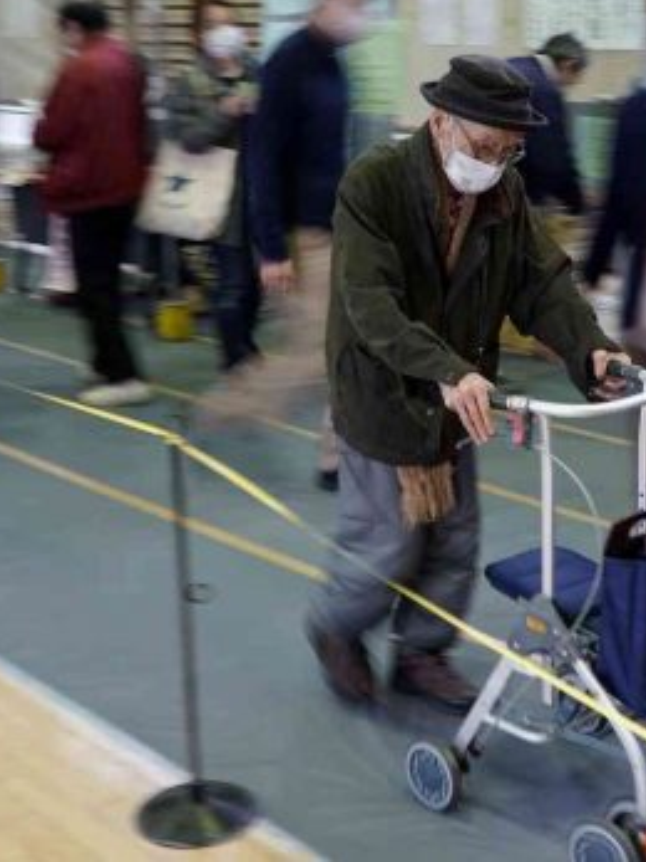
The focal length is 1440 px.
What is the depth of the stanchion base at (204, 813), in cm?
256.6
